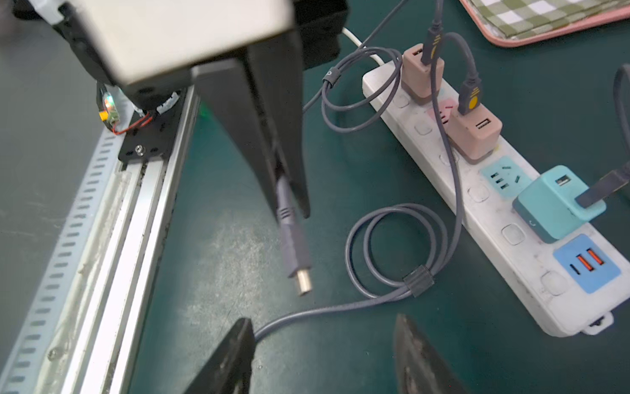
### What is the depth value of the spot at 78,325?
[A] 30.4 cm
[B] 16.5 cm
[A] 30.4 cm

### For this image, determine the depth of the spot at 92,162.
[A] 21.9 cm
[B] 39.5 cm
[B] 39.5 cm

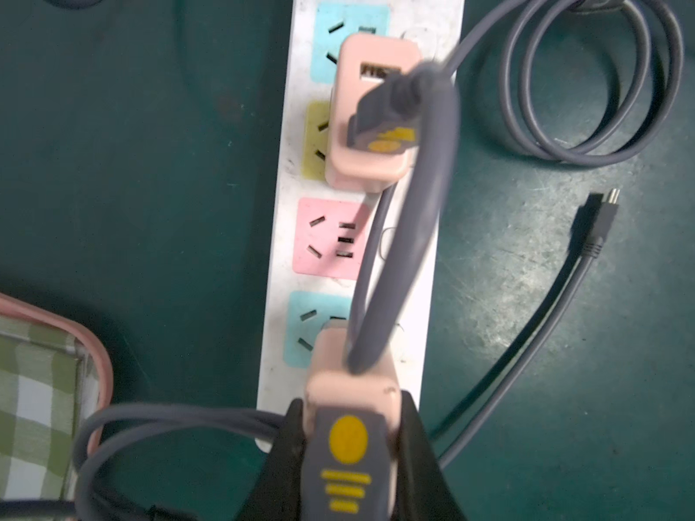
### What is the depth value of the spot at 405,456?
[A] 4.2 cm
[B] 2.7 cm
[C] 6.5 cm
[D] 1.8 cm
[C] 6.5 cm

### For this image, determine the depth of the spot at 633,159.
[A] 15.9 cm
[B] 9.7 cm
[C] 5.9 cm
[D] 3.6 cm
[A] 15.9 cm

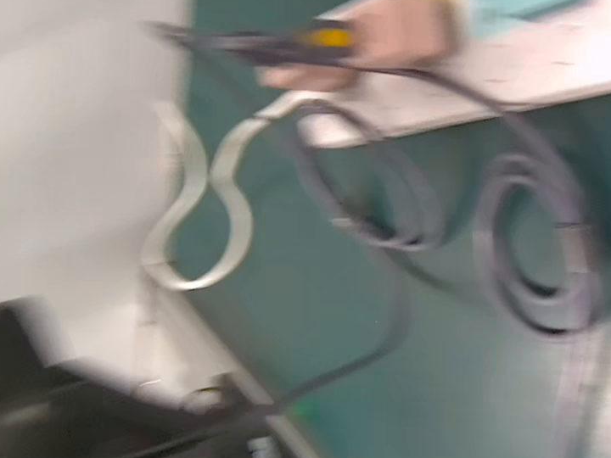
### What is the depth value of the spot at 106,276?
[A] 282.6 cm
[B] 147.1 cm
[C] 39.9 cm
[D] 76.6 cm
[D] 76.6 cm

### For this image, determine the depth of the spot at 445,316.
[A] 57.9 cm
[B] 36.0 cm
[B] 36.0 cm

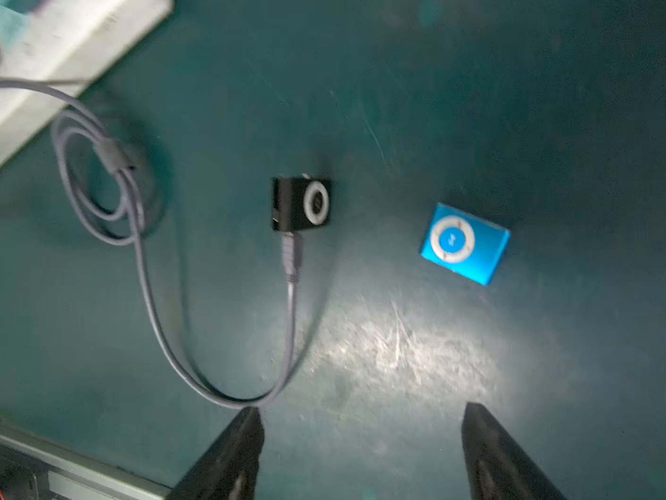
### What is the depth value of the spot at 90,157?
[A] 28.5 cm
[B] 53.0 cm
[A] 28.5 cm

### For this image, determine the depth of the spot at 505,78.
[A] 24.1 cm
[B] 15.6 cm
[B] 15.6 cm

